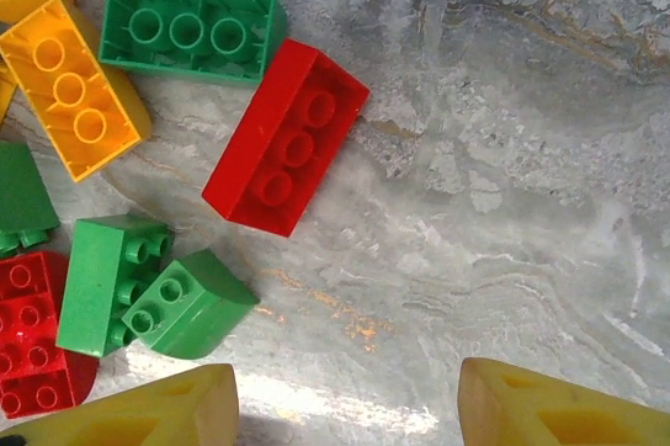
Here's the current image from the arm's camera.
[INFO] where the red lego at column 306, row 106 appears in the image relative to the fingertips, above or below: Above.
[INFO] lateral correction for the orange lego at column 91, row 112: Left.
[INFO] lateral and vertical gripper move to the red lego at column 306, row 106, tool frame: Left by 1.4 centimetres, up by 3.2 centimetres.
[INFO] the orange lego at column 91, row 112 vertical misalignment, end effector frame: Up by 2.5 centimetres.
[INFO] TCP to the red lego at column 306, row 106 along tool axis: 9.2 centimetres.
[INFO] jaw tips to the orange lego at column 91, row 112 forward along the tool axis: 11.1 centimetres.
